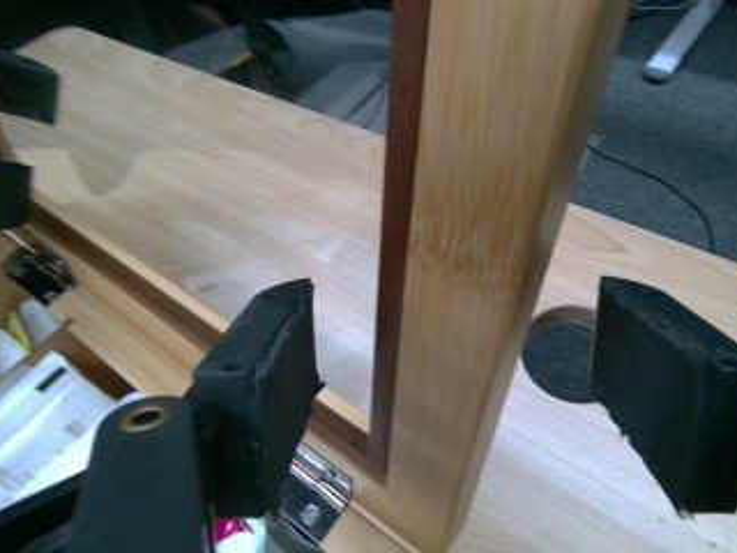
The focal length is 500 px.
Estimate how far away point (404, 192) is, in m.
0.07
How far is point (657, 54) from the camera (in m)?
1.39
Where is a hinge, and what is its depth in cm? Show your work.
Pixel: (318, 485)
Edge pixels: (292, 519), (331, 464)
Apparent span = √((331 - 292)² + (519 - 464)²) = 67 px
Physical span ≈ 1.8 cm
Distance from the camera = focal length × physical span / apparent span = 500 × 1.8 / 67 = 13.4 cm
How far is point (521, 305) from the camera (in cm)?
7.5
